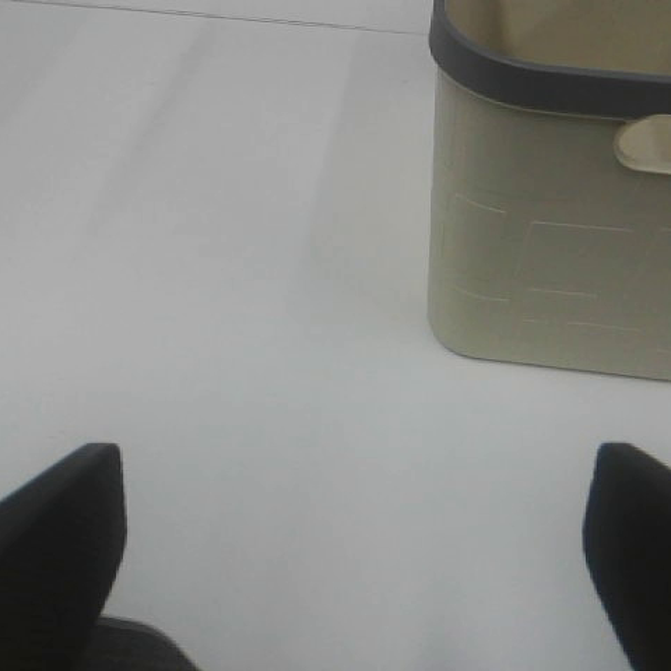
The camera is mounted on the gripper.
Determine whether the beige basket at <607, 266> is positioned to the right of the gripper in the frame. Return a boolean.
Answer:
True
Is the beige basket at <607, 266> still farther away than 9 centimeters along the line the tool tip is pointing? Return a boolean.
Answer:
True
